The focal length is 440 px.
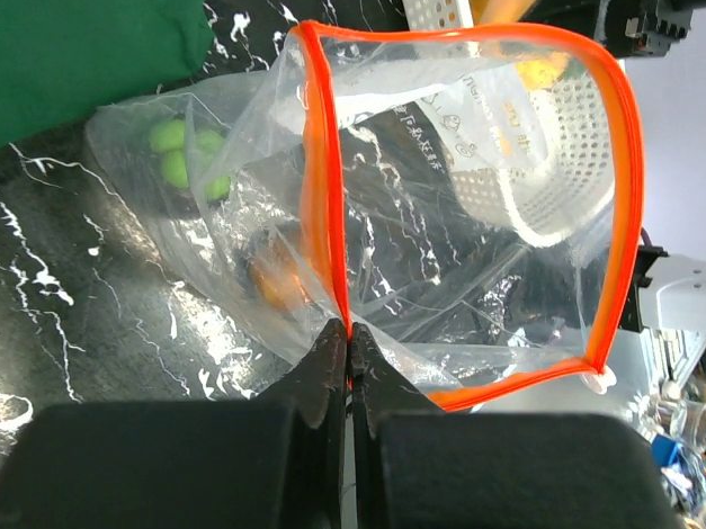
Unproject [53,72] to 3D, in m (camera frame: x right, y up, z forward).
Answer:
(-0.163, 0.104, 0.239)

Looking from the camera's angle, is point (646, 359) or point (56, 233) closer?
point (56, 233)

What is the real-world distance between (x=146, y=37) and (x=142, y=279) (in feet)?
0.500

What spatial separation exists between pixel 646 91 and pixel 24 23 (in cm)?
70.1

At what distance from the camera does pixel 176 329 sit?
314 mm

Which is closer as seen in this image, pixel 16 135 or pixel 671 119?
pixel 16 135

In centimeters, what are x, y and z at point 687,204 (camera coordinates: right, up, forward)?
(50.9, 9.2, 65.7)

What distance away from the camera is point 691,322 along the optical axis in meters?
0.388

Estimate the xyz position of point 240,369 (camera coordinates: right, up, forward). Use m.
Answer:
(-0.089, -0.083, 0.345)

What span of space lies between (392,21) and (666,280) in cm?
34.7

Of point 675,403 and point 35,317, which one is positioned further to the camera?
point 675,403

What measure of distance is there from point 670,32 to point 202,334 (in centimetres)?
39.0

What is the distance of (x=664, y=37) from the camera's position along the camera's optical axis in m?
0.294

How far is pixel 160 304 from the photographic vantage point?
0.306m

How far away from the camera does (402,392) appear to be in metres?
0.086

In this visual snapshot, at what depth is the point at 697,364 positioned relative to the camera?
99.2cm

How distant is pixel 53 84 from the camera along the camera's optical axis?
240 mm

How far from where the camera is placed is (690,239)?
0.681 m

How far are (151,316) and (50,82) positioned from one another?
0.152 metres

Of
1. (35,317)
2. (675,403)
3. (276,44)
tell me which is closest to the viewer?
(35,317)

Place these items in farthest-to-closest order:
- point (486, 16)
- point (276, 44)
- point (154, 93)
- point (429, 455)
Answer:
point (486, 16) > point (276, 44) > point (154, 93) > point (429, 455)

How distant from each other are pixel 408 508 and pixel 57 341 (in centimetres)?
30.9

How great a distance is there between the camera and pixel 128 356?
0.297 meters
